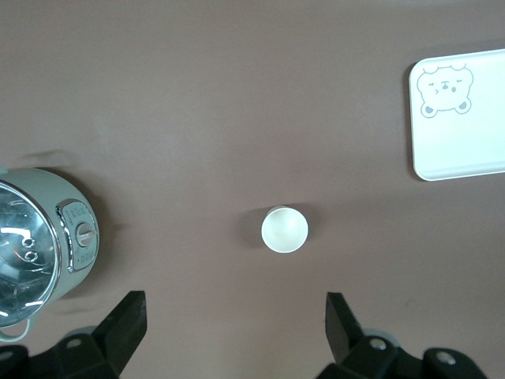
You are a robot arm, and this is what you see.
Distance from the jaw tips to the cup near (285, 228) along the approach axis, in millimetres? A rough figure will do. 371 millimeters from the fingertips.
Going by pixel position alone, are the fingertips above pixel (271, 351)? Yes.
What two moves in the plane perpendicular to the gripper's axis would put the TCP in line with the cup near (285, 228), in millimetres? Shift 63 millimeters right and 33 millimeters down.
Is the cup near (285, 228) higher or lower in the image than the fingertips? In the image, the cup near (285, 228) appears higher than the fingertips.
